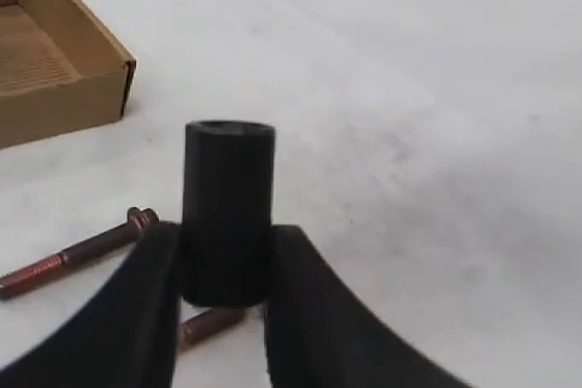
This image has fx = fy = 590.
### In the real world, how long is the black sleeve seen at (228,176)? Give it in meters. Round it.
Around 0.04 meters

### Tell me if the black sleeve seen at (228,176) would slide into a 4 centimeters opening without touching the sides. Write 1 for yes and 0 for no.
1

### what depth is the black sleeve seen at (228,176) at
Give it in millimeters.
Around 111 millimeters

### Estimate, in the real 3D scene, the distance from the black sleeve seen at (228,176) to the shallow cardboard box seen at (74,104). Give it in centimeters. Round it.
Around 23 centimeters

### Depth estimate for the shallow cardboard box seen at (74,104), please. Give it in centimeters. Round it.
Around 32 centimeters

